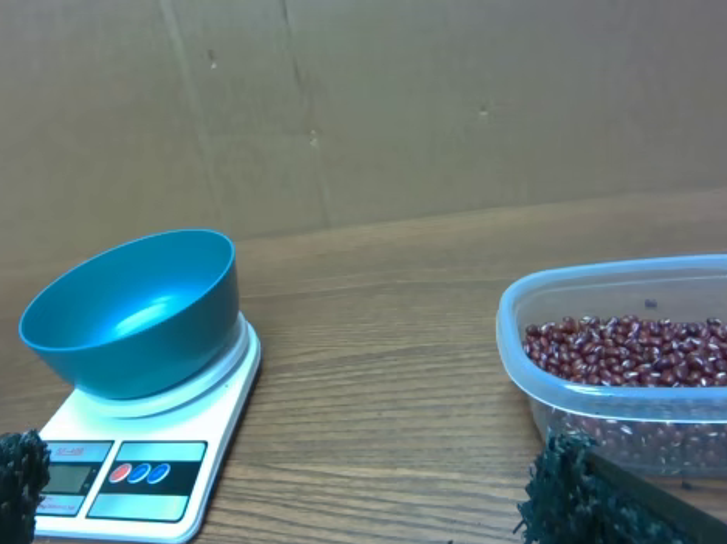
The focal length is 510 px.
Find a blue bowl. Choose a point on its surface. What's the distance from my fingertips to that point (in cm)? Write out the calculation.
Where the fingertips would meet: at (292, 462), depth ~ 9.5 cm
Blue bowl: at (117, 354), depth ~ 32.1 cm
Ahead = object depth - fingertip depth = 32.1 - 9.5 = 22.6 cm
Right of the fingertips ~ -11.2 cm
Down from the fingertips ~ 1.4 cm
Total distance = sqrt(ahead**2 + right**2 + down**2) = sqrt(22.6**2 + (-11.2)**2 + 1.4**2) = 25.3 cm
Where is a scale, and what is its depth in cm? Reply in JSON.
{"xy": [140, 448], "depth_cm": 34.3}
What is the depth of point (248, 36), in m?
0.552
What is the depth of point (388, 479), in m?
0.301
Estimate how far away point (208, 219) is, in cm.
68.2
